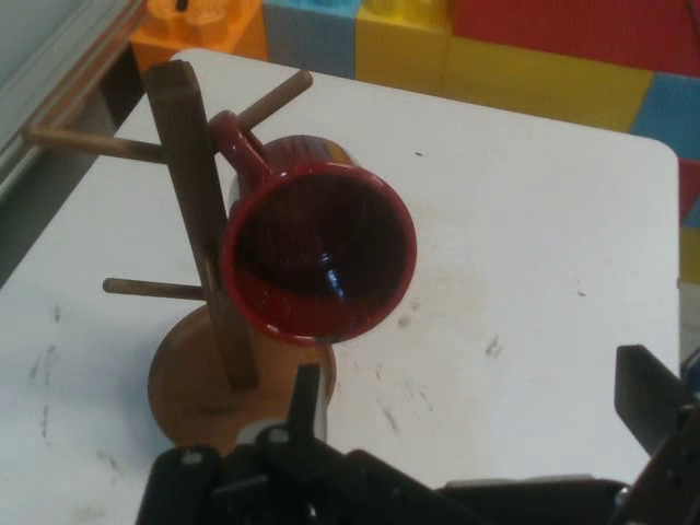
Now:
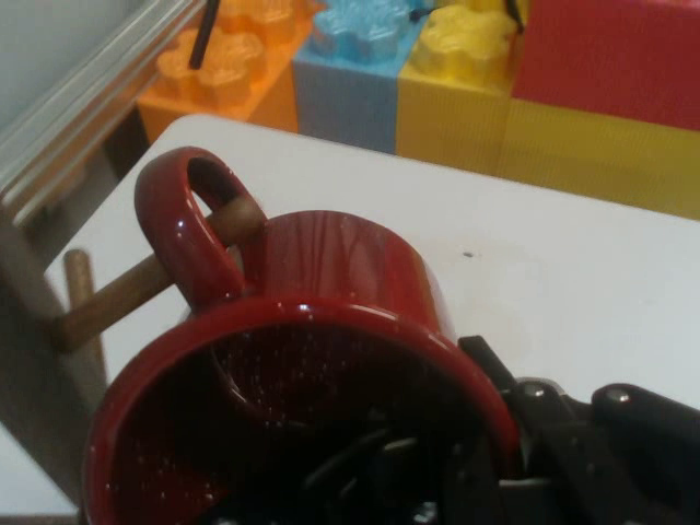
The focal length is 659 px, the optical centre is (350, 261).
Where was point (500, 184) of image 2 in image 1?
[441, 102]
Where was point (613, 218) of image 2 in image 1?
[525, 126]
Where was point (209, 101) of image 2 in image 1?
[194, 38]
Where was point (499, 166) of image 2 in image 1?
[443, 95]
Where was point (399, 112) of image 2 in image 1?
[357, 48]
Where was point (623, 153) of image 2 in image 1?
[543, 82]
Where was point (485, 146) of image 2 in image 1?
[430, 77]
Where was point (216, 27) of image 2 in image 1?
out of view
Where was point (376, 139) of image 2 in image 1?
[338, 73]
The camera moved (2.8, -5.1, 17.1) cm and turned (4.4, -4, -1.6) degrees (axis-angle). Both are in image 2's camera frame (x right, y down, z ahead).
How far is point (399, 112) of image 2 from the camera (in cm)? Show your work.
Match in image 1: (357, 48)
Lens distortion: small
Corrected for the turn = (357, 48) rotated by (-4.4, 4, 1.6) degrees = (408, 103)
Parallax in x = 408 - 399 = 9 px, too small to triangulate
Depth by eye ~ 93.4 cm
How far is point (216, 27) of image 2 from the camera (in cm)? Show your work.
Match in image 1: out of view, so can't triangulate
Depth by eye ~ 91.2 cm
